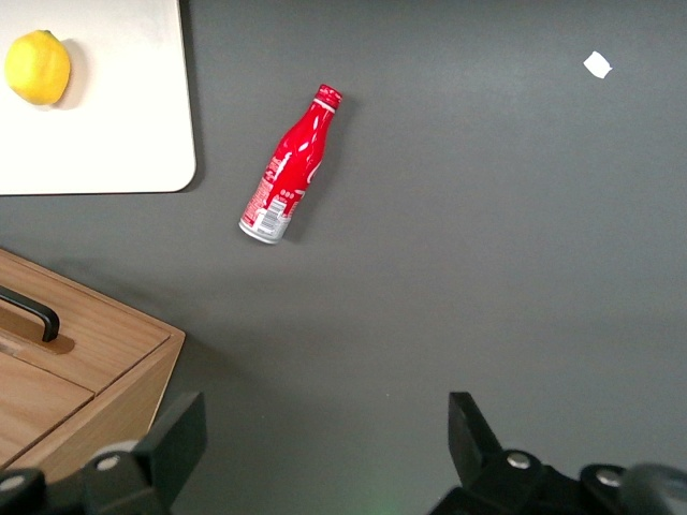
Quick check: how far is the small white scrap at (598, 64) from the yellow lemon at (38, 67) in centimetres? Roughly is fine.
62 centimeters
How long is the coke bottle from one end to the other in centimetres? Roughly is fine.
19 centimeters
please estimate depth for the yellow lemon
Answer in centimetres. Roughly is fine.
45 centimeters
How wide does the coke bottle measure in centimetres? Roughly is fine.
5 centimeters
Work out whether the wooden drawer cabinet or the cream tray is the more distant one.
The cream tray
